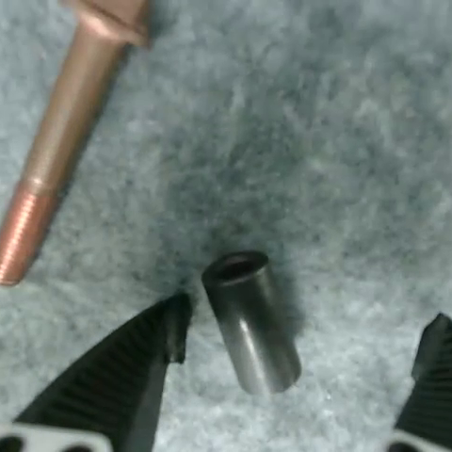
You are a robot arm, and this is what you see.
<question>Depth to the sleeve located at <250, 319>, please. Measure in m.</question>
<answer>0.098 meters</answer>
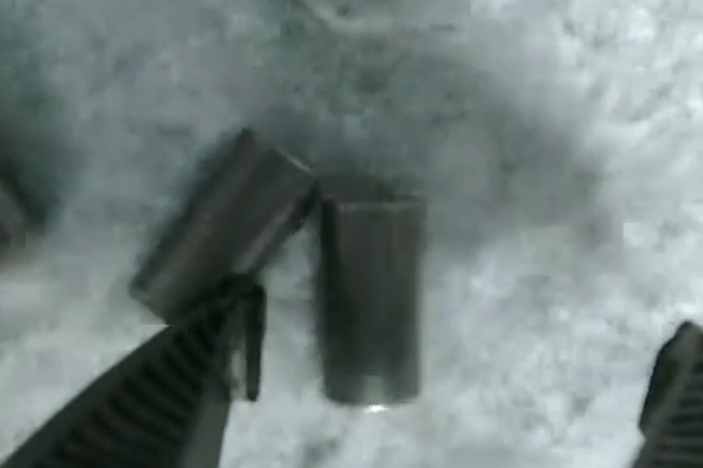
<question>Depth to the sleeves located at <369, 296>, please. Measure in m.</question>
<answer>0.117 meters</answer>
